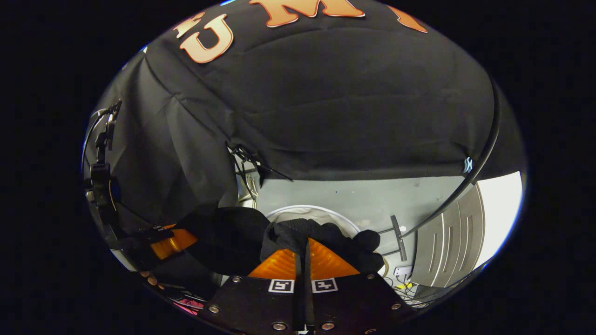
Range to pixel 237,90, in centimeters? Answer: ~61.7 cm
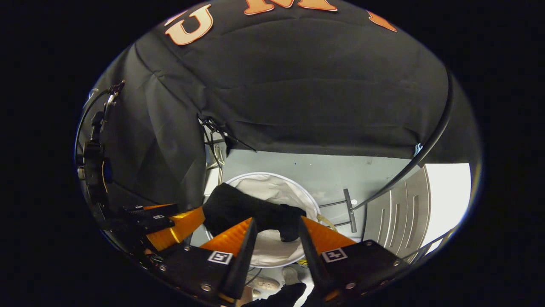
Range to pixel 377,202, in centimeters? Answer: ~56.0 cm
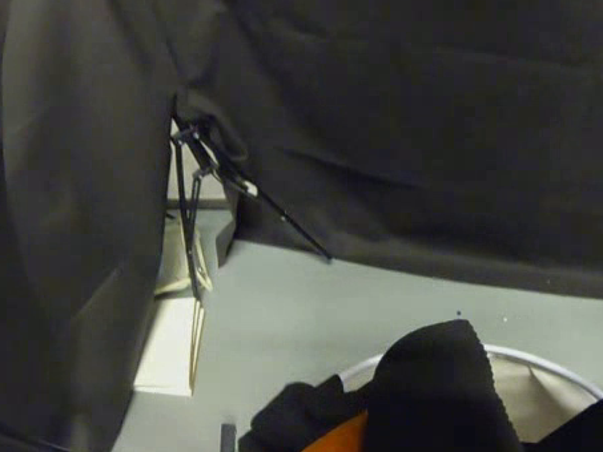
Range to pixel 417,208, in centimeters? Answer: ~92.6 cm
